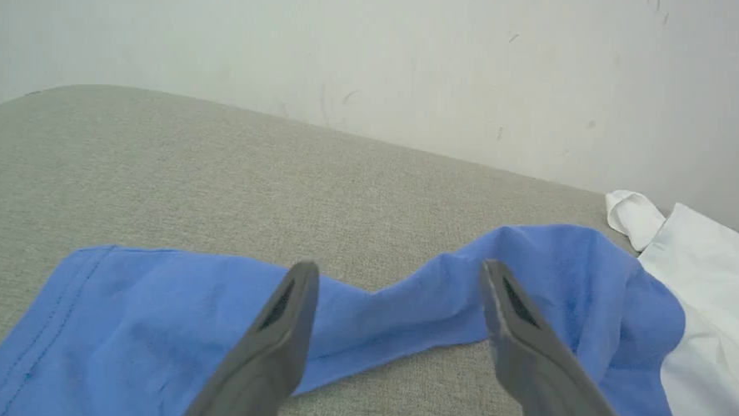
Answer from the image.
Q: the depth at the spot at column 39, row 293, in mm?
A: 210 mm.
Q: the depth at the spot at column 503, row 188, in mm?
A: 395 mm.
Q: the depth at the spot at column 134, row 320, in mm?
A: 194 mm.
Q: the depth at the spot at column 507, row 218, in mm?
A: 342 mm.
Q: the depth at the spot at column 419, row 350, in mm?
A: 213 mm.
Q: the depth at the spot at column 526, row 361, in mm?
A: 73 mm.
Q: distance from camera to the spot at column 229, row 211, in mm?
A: 289 mm.
